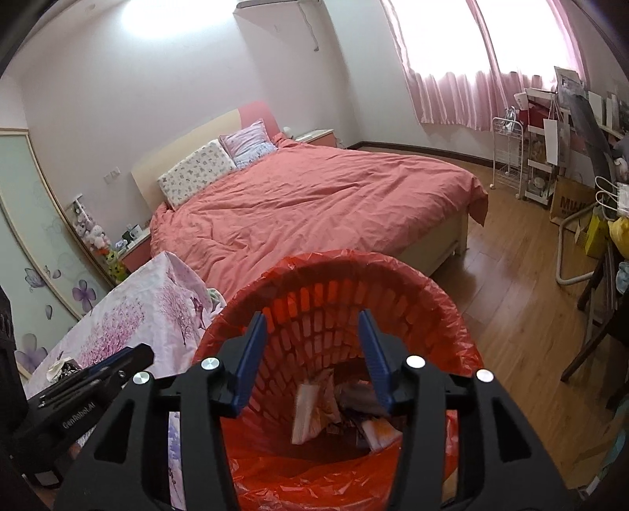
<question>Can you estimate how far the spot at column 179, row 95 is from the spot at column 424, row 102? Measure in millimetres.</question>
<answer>2303 mm</answer>
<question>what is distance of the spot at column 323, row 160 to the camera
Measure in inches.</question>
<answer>55.2 in</answer>
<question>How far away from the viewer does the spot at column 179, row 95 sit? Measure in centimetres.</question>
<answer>162.6 cm</answer>
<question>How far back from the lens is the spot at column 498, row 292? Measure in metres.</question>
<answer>0.848 m</answer>
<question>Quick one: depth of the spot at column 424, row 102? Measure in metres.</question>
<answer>1.781 m</answer>
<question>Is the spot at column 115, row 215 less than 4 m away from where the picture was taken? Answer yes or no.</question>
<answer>Yes</answer>
